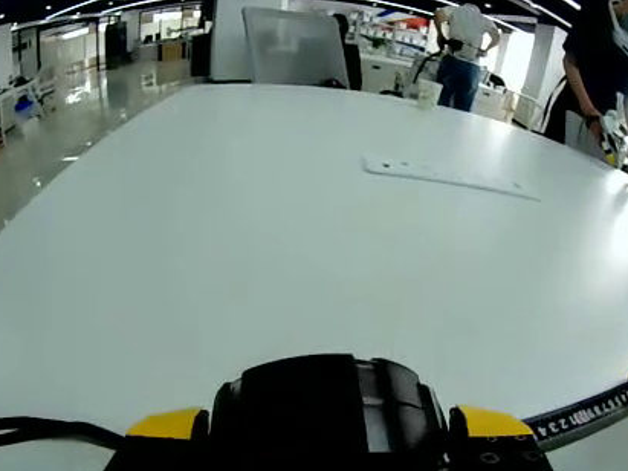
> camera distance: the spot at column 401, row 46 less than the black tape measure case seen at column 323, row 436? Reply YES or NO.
NO
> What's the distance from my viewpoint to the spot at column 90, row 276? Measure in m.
Close to 0.222 meters.
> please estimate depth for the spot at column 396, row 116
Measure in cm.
It's about 71.1 centimeters away.
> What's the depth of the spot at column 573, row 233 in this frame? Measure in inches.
Close to 14.3 inches.
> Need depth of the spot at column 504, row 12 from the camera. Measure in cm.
Maybe 436.9 centimeters.
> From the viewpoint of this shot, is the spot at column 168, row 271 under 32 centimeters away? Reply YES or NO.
YES
